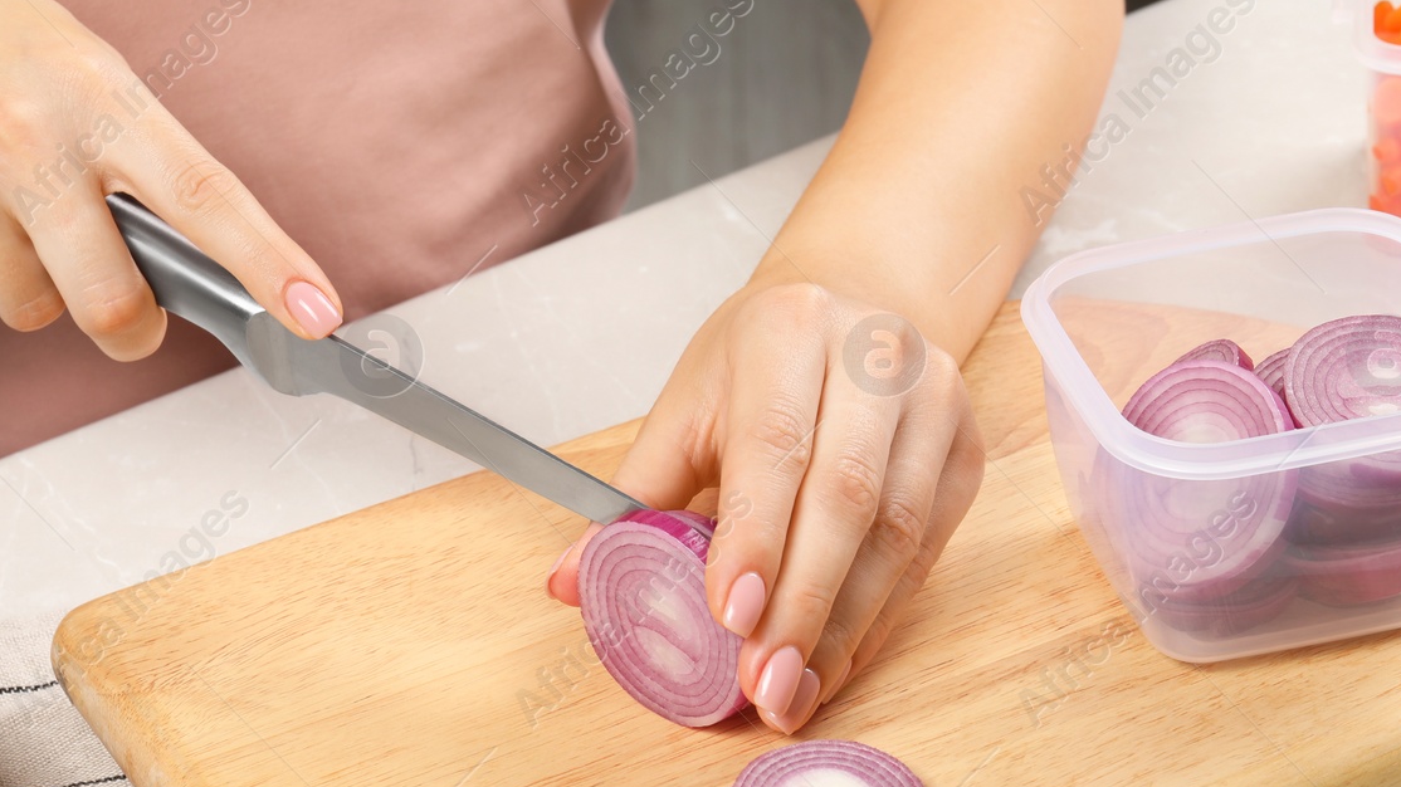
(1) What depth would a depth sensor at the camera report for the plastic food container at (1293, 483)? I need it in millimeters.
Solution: Around 663 mm
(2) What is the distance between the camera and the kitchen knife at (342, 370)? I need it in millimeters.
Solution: Around 715 mm
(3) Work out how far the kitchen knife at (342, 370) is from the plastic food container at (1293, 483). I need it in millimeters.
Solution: Around 261 mm
